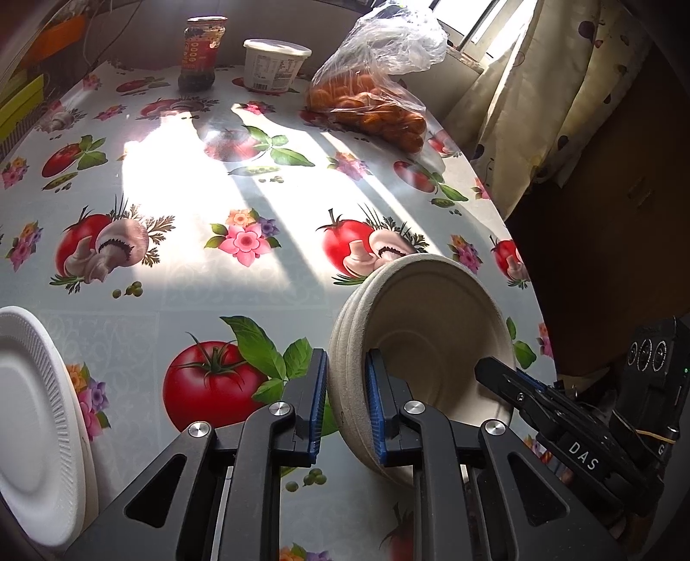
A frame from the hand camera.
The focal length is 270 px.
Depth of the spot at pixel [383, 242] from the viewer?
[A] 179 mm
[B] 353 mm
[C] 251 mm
[C] 251 mm
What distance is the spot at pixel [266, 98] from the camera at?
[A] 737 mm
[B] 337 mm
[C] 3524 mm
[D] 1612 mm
[B] 337 mm
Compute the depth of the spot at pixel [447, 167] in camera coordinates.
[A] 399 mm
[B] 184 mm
[A] 399 mm
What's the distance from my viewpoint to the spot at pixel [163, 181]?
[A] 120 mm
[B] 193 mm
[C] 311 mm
[B] 193 mm
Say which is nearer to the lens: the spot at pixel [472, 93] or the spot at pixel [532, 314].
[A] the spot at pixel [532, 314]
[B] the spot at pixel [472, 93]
[A] the spot at pixel [532, 314]
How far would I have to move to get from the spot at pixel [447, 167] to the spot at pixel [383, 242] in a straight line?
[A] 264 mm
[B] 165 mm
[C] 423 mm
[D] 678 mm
[A] 264 mm
